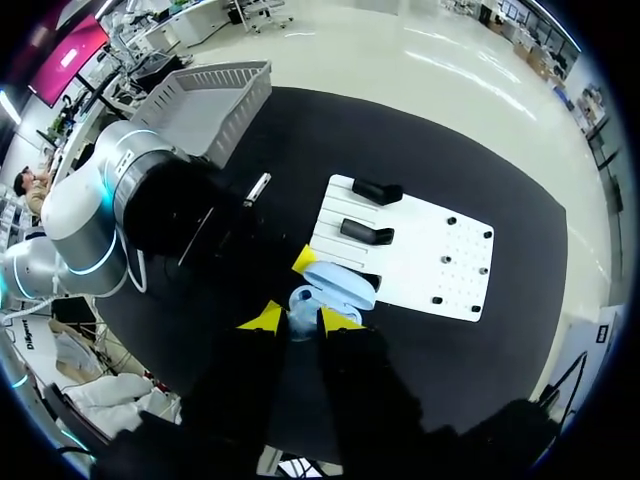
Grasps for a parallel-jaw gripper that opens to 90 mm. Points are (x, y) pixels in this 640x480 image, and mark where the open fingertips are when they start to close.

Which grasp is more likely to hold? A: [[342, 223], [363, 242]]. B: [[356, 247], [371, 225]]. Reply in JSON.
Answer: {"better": "B", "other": "finger_hits_object"}

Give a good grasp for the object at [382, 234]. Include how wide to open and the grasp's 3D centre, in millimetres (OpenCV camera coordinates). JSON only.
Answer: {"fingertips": [[360, 250], [368, 221]], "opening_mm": 41, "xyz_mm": [75, 3, 275]}

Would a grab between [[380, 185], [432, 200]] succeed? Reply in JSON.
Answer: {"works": false, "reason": "slips"}

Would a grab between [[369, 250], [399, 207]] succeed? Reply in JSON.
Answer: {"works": false, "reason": "finger_hits_object"}

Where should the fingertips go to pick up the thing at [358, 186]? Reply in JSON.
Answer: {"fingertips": [[347, 182], [402, 208]]}

